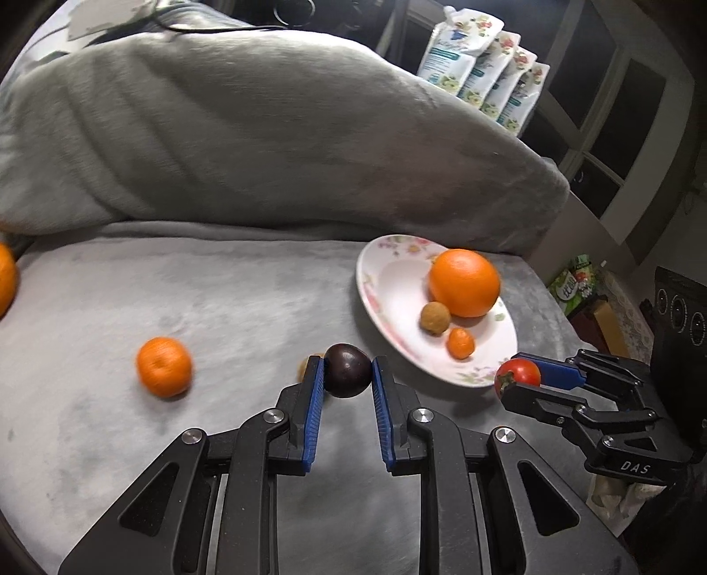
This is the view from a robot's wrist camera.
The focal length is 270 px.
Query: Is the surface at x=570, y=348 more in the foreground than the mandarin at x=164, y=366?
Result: No
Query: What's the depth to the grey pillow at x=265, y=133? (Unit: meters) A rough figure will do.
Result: Approximately 0.18 m
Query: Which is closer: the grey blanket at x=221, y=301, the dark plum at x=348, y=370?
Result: The dark plum
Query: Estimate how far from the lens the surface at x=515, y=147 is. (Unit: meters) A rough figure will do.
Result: Approximately 0.27 m
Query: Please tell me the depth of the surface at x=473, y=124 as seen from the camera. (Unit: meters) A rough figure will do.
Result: Approximately 0.23 m
